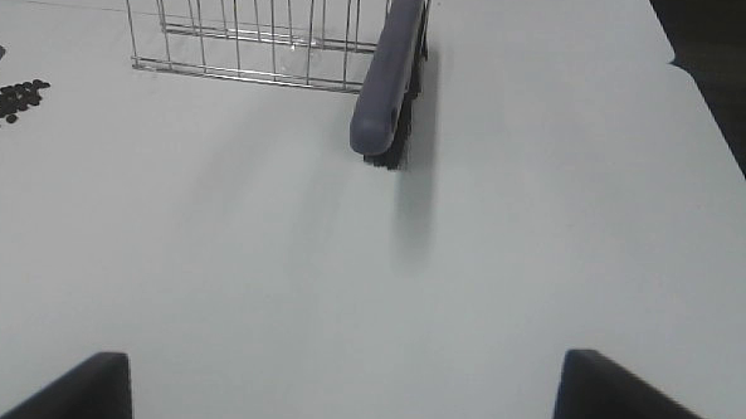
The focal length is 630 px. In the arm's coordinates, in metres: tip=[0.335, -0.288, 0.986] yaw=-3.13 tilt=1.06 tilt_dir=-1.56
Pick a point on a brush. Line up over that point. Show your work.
Brush: at (390, 71)
Spot straight below the gripper: below the picture
Gap right in the picture ≈ 0.042 m
Gap up in the picture ≈ 0.322 m
Picture right, in the arm's axes = (cos(yaw), sin(yaw)) = (cos(-3.13), sin(-3.13)) = (-1.000, -0.012)
Picture up, in the arm's axes = (-sin(yaw), cos(yaw)) = (0.012, -1.000)
Move = gap right × picture right + gap up × picture up = 0.042 × (-1.000, -0.012) + 0.322 × (0.012, -1.000) = (-0.038, -0.323) m
New position = tip + move = (0.335, -0.288) + (-0.038, -0.323) = (0.297, -0.611) m
Length of the move = √((-0.038)² + (-0.323)²) = 0.325 m
Lined up to begin with (within 0.02 m)? 0.325 ≥ 0.02, so no
